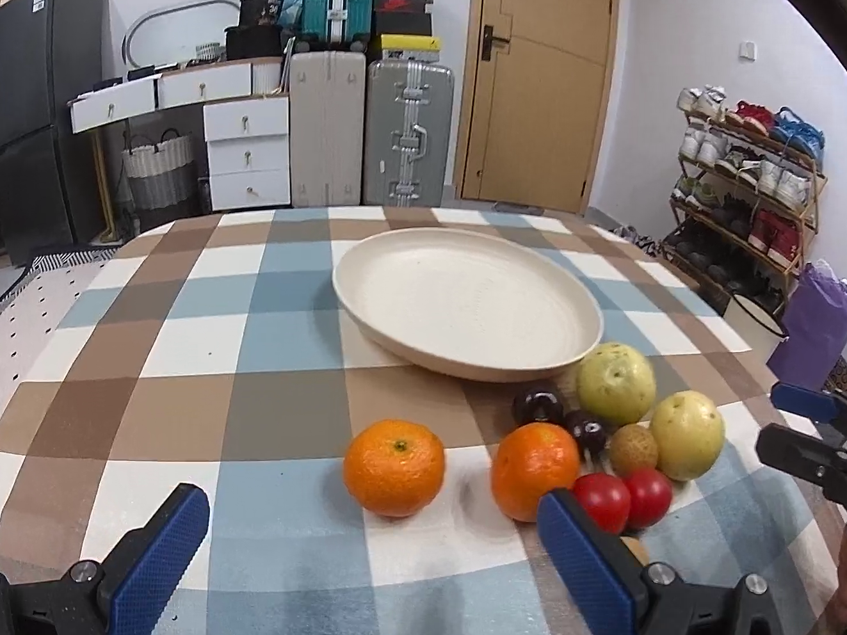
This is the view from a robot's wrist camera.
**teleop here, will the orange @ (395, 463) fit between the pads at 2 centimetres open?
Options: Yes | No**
No

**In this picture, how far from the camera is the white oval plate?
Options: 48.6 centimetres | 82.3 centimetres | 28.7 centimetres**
28.7 centimetres

